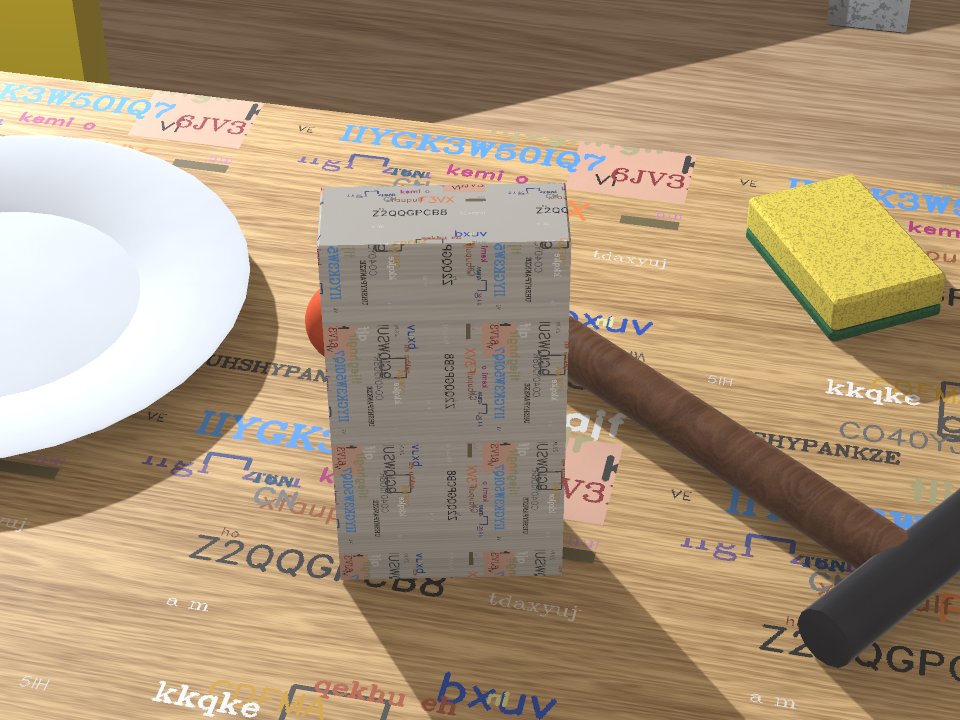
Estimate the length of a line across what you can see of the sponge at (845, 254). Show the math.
Actual size: about 6.4 cm
Edge pixels: (795, 296), (892, 217)
Size in the image = sqrt((892 - 795)^2 + (296 - 217)^2) = 125 px
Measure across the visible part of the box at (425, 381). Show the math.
Actual size: about 9.2 cm
Edge pixels: (327, 383), (567, 379)
Size in the image = sqrt((567 - 327)^2 + (383 - 379)^2) = 240 px
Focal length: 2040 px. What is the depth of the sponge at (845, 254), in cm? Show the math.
Distance = focal length * actual size / size in the image = 2040 * 6.4 / 125 = 104.4 cm
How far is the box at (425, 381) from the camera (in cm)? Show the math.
Distance = focal length * actual size / size in the image = 2040 * 9.2 / 240 = 78.2 cm
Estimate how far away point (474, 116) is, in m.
2.75
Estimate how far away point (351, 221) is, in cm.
75.1
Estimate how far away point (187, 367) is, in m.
0.93
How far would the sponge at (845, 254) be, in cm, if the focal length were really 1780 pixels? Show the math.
Distance = focal length * actual size / size in the image = 1780 * 6.4 / 125 = 91.1 cm
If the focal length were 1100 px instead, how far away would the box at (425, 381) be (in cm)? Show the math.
Distance = focal length * actual size / size in the image = 1100 * 9.2 / 240 = 42.2 cm
